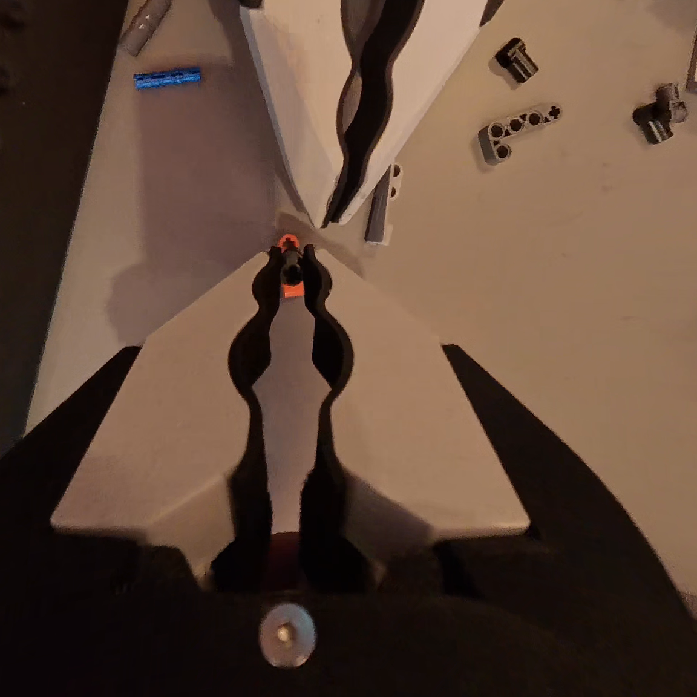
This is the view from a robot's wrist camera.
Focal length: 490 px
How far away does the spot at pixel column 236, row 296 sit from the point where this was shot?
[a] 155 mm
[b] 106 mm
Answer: b
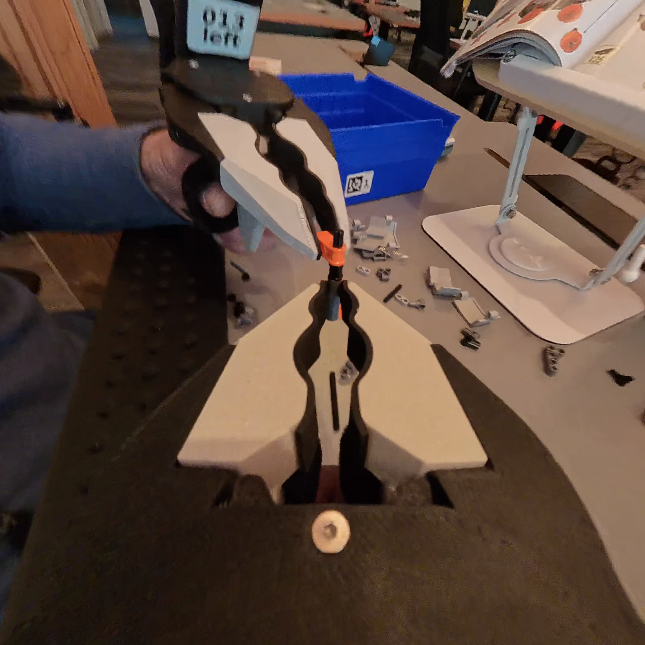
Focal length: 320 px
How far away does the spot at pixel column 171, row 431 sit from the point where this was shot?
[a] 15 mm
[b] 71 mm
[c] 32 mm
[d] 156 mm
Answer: b
